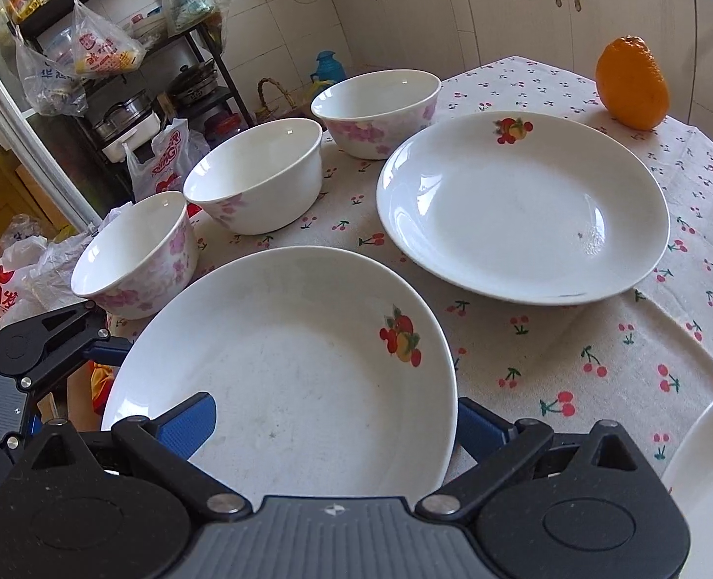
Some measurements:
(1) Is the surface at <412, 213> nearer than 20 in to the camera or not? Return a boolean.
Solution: True
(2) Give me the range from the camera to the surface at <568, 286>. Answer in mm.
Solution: ~175 mm
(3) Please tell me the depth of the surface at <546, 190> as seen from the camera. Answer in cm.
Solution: ~22.8 cm
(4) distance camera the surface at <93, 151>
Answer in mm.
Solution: ~1013 mm
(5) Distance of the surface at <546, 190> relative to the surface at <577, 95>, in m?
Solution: ~0.202 m
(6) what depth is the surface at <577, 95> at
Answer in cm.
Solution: ~30.9 cm
